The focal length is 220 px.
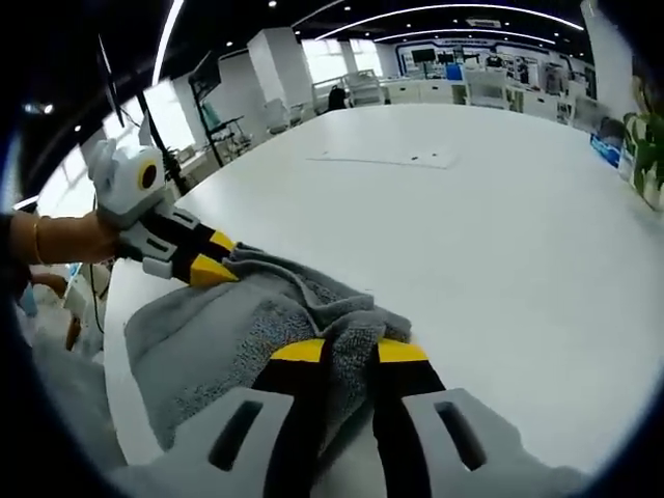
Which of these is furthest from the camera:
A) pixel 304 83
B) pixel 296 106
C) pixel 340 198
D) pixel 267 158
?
pixel 304 83

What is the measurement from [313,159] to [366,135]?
0.15m

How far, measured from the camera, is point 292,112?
10.830ft

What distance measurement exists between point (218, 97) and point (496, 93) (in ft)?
16.08

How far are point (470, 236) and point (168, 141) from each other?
16.168 ft

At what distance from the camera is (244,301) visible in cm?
15.5

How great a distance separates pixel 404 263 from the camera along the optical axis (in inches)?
7.00

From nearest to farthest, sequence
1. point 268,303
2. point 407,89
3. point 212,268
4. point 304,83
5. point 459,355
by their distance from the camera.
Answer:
point 459,355 → point 268,303 → point 212,268 → point 407,89 → point 304,83

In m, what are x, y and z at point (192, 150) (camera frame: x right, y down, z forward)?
(-2.096, -1.274, 2.346)

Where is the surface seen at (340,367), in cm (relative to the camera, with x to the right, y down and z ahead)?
(-0.1, 6.1, 9.5)

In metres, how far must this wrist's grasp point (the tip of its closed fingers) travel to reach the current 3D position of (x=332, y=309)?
0.02

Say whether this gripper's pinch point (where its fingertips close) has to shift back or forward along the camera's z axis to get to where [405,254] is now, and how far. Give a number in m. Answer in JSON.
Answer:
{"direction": "forward", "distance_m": 0.056}

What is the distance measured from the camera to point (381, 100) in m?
2.30

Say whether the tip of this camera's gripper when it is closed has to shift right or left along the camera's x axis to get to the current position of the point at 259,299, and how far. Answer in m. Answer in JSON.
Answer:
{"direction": "left", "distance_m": 0.074}

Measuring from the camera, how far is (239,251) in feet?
0.64

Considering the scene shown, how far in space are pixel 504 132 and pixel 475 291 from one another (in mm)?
461

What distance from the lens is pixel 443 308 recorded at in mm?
137

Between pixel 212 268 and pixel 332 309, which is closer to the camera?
pixel 332 309

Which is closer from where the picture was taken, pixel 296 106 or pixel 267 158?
pixel 267 158

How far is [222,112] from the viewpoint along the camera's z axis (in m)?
3.58

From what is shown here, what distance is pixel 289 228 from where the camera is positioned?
0.847 ft

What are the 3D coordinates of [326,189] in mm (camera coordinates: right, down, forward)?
(-24, -76, 311)

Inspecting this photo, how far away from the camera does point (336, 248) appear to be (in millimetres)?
212

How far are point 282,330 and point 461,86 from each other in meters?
2.78

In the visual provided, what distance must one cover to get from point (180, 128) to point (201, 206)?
14.788 feet

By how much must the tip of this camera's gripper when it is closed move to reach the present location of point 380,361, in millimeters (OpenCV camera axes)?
(5, -5, -45)

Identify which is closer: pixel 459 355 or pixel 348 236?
pixel 459 355
